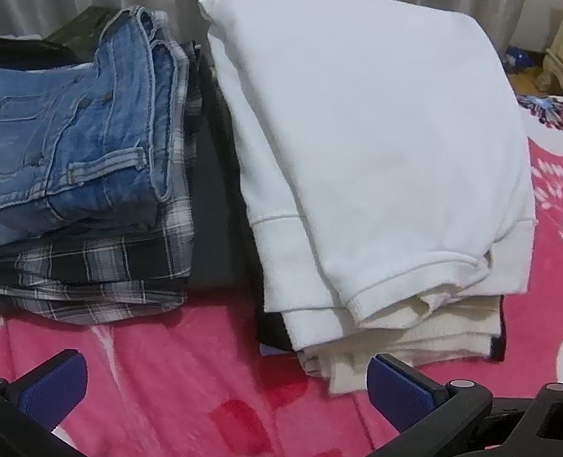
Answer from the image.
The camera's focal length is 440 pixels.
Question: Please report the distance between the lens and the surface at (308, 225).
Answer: Around 27.1 cm

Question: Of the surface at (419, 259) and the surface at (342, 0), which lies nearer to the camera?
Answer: The surface at (419, 259)

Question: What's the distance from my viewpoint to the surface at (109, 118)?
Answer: Around 28.2 cm

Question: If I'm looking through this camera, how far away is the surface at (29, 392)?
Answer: Around 9.0 cm

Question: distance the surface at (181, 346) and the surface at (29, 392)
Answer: Around 27.3 cm

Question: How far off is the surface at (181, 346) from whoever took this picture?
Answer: Around 35.5 cm

